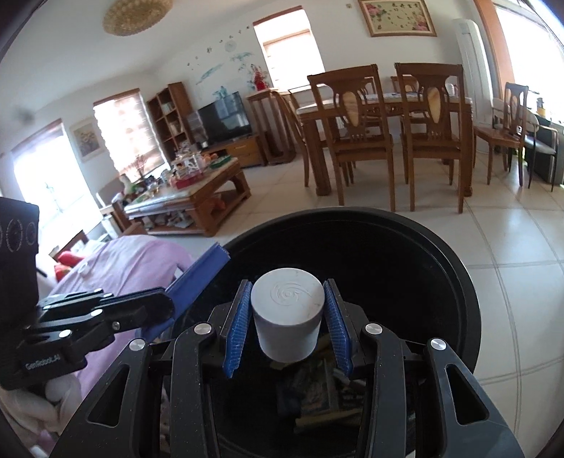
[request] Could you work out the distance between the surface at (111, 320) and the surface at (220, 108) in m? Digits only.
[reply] 3.754
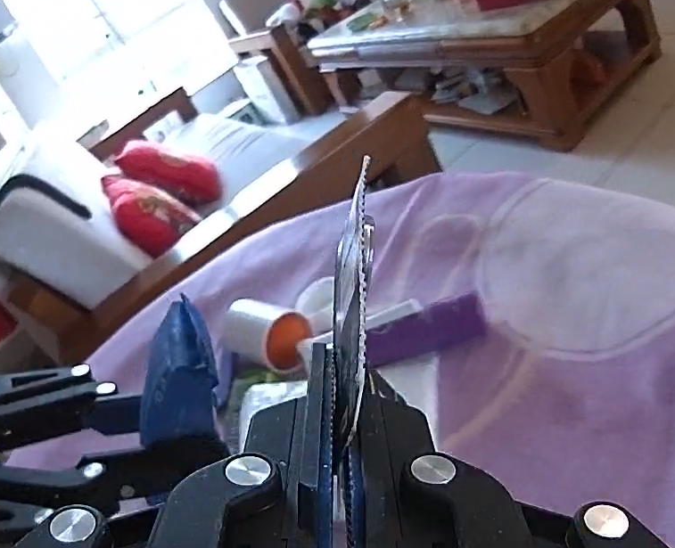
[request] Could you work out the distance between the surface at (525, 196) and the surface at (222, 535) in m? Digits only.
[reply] 0.337
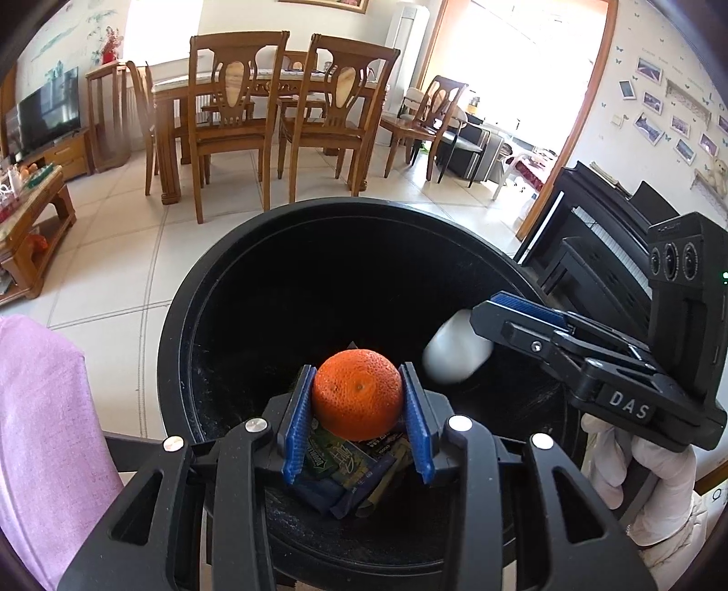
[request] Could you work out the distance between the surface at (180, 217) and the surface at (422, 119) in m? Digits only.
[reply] 2.222
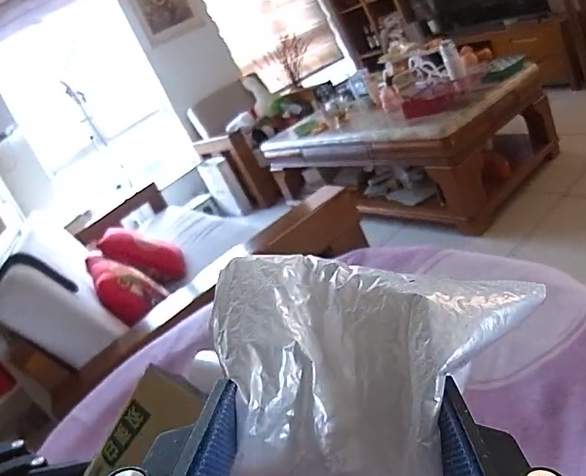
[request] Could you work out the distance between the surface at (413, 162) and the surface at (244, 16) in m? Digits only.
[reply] 2.617
